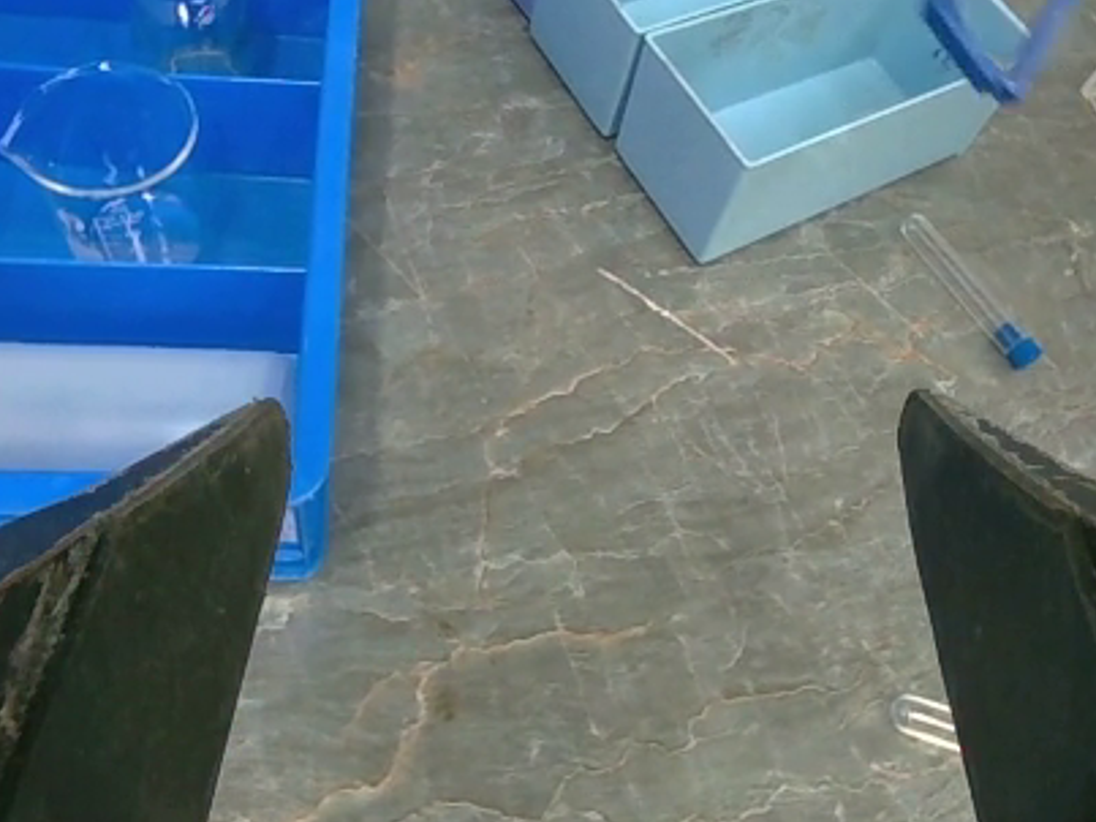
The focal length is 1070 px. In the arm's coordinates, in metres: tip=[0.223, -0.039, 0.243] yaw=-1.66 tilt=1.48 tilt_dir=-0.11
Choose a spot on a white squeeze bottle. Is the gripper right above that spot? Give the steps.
White squeeze bottle: at (6, 404)
Going straight down, the gripper lands at: (469, 759)
Offset right in the image ≈ -0.148 m
Offset up in the image ≈ 0.082 m
Image right, in the arm's axes = (cos(yaw), sin(yaw)) = (cos(-1.66), sin(-1.66)) = (-0.089, -0.996)
Image up, in the arm's axes = (-sin(yaw), cos(yaw)) = (0.996, -0.089)
Move = offset right · image right + offset up · image up = -0.148 · (-0.089, -0.996) + 0.082 · (0.996, -0.089) = (0.095, 0.140) m
Goal = tip + move = (0.223, -0.039) + (0.095, 0.140) = (0.318, 0.101) m
Length of the move = √(0.095² + 0.140²) = 0.169 m
Lined up (within 0.02 m)? 0.169 ≥ 0.02, so no
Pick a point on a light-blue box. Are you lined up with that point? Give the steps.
Light-blue box: at (787, 104)
Going straight down, the gripper lands at: (469, 759)
Offset right in the image ≈ 0.132 m
Offset up in the image ≈ 0.298 m
Image right, in the arm's axes = (cos(yaw), sin(yaw)) = (cos(-1.66), sin(-1.66)) = (-0.089, -0.996)
Image up, in the arm's axes = (-sin(yaw), cos(yaw)) = (0.996, -0.089)
Move = offset right · image right + offset up · image up = 0.132 · (-0.089, -0.996) + 0.298 · (0.996, -0.089) = (0.285, -0.158) m
Goal = tip + move = (0.223, -0.039) + (0.285, -0.158) = (0.508, -0.197) m
Length of the move = √(0.285² + (-0.158)²) = 0.326 m
Lined up (within 0.02 m)? 0.326 ≥ 0.02, so no
